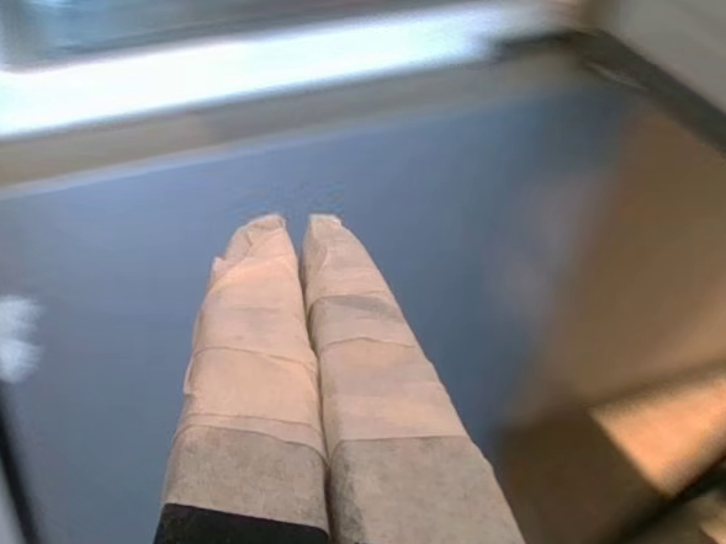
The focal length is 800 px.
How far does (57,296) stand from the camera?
619 millimetres

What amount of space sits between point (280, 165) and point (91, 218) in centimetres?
15.9

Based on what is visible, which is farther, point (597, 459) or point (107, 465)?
point (597, 459)

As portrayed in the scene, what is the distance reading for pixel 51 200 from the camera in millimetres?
561

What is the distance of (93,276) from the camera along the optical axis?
0.626 meters

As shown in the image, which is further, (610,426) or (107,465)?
(610,426)

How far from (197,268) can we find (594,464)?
95.5 cm

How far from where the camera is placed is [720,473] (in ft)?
3.163

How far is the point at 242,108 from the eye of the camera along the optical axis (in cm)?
65.0

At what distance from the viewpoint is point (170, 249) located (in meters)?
0.648

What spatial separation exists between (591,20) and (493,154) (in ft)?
0.516

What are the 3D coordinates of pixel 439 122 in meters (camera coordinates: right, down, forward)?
(0.063, -0.130, 0.710)

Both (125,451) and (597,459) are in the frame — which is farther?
(597,459)

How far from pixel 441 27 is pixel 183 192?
28.0 cm

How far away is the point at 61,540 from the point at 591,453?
0.913 m

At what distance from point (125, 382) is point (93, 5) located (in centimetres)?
34.4

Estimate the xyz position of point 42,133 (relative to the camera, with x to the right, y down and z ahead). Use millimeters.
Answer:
(-252, -109, 593)

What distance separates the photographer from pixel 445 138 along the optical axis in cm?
72.5

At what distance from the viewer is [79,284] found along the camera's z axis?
0.624m

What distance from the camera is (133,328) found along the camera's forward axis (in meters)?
0.687

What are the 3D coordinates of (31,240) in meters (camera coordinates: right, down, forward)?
(-0.252, -0.024, 0.573)
